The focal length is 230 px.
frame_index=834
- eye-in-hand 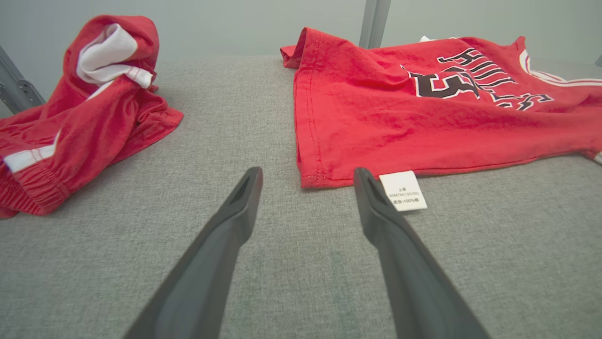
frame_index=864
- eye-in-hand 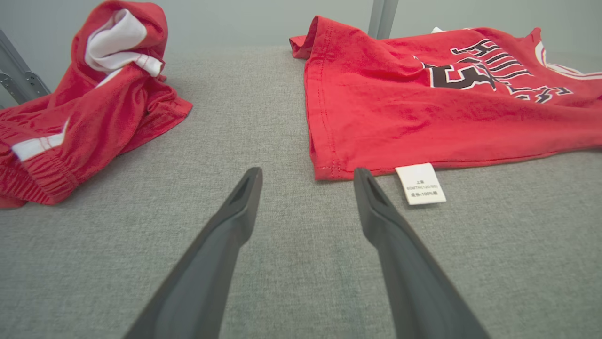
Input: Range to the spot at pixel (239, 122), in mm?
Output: 211
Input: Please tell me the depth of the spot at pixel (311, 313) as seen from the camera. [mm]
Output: 117
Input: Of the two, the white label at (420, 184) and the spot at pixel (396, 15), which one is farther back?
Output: spot at pixel (396, 15)
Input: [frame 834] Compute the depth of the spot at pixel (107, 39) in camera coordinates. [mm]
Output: 164
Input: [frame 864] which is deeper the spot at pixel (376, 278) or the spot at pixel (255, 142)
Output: spot at pixel (255, 142)
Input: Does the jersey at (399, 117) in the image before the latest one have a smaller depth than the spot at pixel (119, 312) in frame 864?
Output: no
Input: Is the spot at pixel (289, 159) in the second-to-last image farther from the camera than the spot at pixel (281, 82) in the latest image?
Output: no
